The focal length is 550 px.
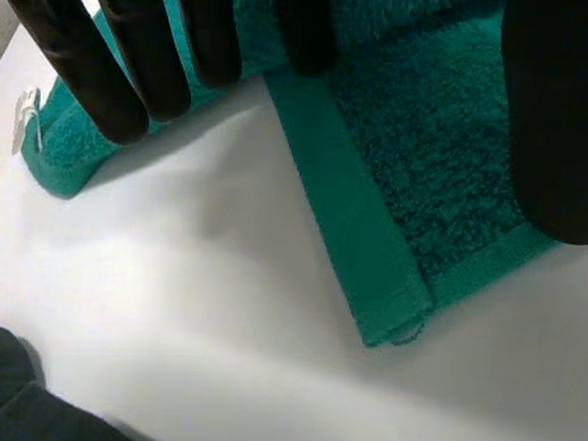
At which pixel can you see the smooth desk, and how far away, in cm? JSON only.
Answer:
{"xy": [192, 285], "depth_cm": 16.9}

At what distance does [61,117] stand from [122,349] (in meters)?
0.11

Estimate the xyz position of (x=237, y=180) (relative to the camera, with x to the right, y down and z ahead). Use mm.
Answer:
(-18, -13, 177)

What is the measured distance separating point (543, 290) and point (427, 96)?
0.06m

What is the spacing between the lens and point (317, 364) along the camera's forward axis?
126 millimetres

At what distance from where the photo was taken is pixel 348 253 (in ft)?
0.42

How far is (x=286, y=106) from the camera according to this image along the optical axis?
16.6 cm

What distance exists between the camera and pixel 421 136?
131 mm

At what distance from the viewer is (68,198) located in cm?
25.9

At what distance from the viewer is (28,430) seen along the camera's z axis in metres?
0.12

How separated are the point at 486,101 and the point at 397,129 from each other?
2.1 cm

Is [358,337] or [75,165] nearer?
[358,337]

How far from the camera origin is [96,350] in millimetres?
188

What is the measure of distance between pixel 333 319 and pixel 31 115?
20.2 centimetres

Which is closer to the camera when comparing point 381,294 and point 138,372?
point 381,294

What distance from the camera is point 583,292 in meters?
0.10

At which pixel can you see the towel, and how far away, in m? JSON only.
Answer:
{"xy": [431, 143], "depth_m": 0.129}

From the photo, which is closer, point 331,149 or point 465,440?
point 465,440

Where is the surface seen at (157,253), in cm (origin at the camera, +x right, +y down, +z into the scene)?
(-4.7, 1.1, 18.9)
